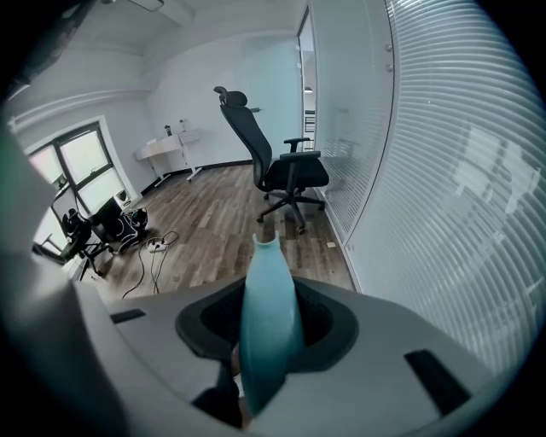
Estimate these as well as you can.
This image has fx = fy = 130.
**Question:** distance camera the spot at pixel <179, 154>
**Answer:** 2.40 meters

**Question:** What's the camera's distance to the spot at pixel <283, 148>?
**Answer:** 2.38 meters

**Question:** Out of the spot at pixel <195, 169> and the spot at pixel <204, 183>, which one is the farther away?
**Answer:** the spot at pixel <195, 169>

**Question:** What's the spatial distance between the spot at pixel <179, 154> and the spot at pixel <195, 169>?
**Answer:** 0.54 meters

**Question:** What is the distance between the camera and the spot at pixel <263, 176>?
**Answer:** 0.91 meters

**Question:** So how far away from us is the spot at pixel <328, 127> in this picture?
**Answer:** 1.01 meters

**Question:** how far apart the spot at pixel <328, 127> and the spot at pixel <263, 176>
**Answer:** 0.80 meters

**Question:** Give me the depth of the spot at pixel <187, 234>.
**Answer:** 1.17 meters

